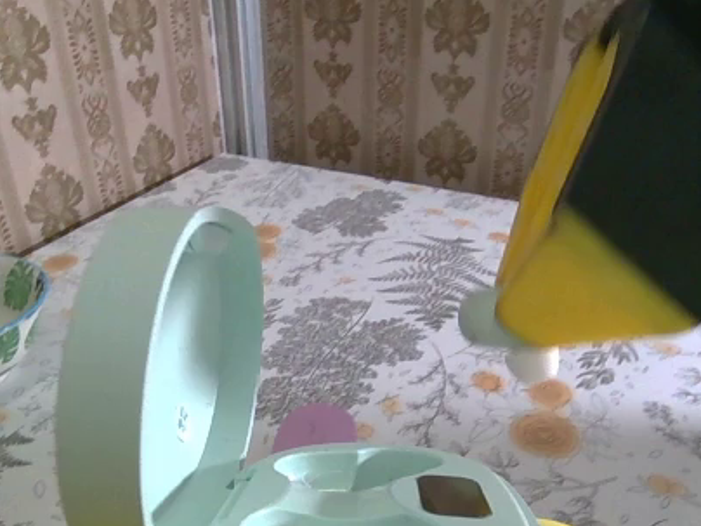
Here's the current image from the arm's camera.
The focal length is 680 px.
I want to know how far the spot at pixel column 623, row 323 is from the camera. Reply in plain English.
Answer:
Around 0.131 m.
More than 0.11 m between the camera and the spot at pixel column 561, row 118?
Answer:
Yes
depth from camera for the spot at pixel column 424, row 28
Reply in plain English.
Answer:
It's 0.725 m away.
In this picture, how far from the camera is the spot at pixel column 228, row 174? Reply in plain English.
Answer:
0.764 m, roughly.
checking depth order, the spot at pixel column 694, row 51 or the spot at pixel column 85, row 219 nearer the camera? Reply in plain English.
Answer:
Going with the spot at pixel column 694, row 51.
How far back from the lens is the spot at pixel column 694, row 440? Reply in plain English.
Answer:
Its depth is about 0.375 m.
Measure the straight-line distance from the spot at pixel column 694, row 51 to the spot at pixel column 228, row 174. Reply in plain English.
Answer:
approx 0.683 m
